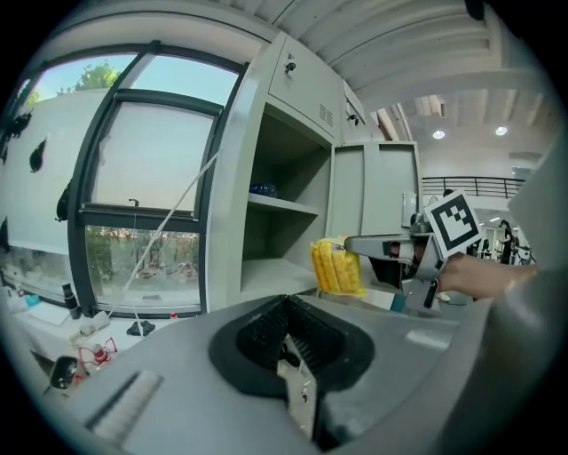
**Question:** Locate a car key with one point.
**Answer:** I can't find the car key in this picture.

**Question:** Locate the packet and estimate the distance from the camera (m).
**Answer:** [338, 267], 0.22m

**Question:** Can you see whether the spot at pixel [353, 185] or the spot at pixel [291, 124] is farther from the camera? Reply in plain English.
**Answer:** Looks like the spot at pixel [353, 185].

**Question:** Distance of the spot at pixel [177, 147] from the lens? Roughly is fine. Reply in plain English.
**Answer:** Looks like 0.66m.

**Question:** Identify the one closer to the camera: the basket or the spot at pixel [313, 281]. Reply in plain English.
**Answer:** I can't see the basket here.

